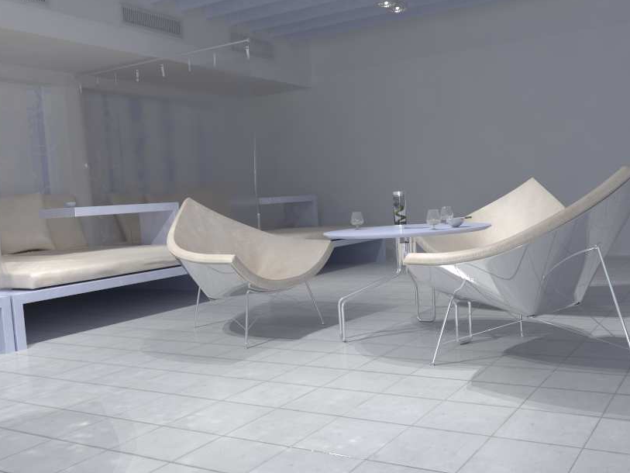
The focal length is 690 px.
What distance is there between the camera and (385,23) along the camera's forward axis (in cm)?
756

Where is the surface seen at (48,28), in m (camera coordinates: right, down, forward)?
(-1.94, -1.51, 5.08)

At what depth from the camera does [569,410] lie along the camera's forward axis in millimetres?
2129

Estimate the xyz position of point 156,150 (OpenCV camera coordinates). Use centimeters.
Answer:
(-137, -74, 601)

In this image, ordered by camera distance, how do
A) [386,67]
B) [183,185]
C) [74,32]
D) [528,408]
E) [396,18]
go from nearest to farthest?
[528,408] < [74,32] < [183,185] < [396,18] < [386,67]

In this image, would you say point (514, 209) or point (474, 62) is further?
point (474, 62)

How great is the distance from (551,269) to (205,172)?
375 cm

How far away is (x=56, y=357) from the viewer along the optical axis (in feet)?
11.3

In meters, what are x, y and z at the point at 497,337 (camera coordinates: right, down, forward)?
(0.87, 0.48, 3.24)

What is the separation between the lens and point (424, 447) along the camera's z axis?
1896mm

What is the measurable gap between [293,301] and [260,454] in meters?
2.91

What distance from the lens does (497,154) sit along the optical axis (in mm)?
7009

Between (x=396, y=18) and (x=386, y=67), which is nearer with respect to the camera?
(x=396, y=18)

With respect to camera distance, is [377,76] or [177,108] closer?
[177,108]

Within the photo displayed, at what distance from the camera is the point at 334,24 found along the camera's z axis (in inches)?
291

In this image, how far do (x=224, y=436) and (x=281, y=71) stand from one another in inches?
236

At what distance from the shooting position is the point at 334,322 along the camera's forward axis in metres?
3.91

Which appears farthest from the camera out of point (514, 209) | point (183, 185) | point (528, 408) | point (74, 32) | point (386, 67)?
point (386, 67)

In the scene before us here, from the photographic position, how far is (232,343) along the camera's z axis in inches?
138

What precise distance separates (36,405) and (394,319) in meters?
1.98

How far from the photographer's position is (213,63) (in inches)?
221

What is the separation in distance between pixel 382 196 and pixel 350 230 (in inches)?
168

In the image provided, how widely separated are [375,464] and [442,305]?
2553 millimetres
